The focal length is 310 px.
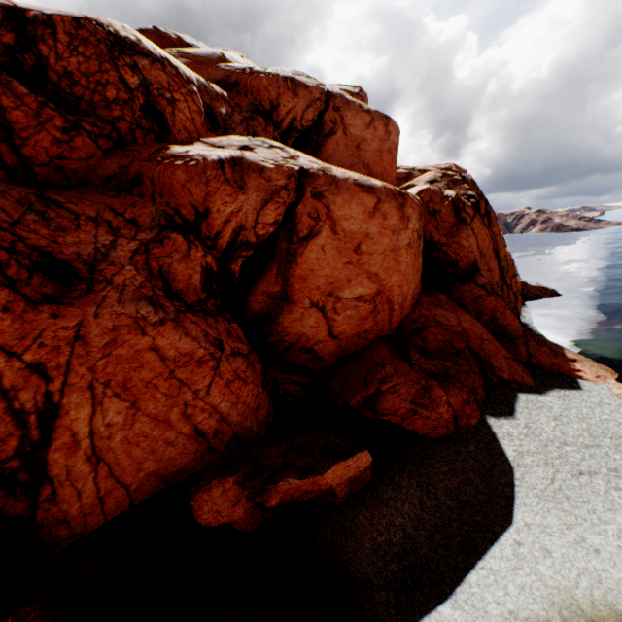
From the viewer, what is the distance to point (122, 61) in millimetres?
15383

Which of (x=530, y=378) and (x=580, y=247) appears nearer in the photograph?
(x=530, y=378)

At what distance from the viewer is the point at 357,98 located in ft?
117

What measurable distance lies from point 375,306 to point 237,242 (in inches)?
335

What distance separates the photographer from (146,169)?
1430cm

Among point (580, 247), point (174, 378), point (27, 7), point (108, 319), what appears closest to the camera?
point (108, 319)

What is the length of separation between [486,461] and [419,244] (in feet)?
41.4

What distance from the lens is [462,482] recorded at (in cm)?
1216

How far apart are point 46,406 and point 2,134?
12.1 m

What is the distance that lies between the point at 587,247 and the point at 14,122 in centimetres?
10120

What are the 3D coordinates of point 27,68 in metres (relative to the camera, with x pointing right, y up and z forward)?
(-12.58, 10.76, 13.80)

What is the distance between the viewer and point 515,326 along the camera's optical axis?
22.4 m

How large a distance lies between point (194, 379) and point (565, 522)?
14101 millimetres

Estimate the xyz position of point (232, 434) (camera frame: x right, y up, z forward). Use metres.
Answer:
(-3.25, -5.15, 12.93)

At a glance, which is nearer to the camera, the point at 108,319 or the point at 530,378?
the point at 108,319

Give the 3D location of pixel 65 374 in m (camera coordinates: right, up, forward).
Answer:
(-7.85, -2.04, 9.95)

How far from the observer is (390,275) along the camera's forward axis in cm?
1800

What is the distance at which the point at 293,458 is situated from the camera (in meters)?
10.5

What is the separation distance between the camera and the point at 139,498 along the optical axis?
1111 cm

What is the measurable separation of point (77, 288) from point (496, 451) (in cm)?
1787

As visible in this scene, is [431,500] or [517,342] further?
[517,342]

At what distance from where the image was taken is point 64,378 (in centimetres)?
991

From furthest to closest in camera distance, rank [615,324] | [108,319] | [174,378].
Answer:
[615,324]
[174,378]
[108,319]
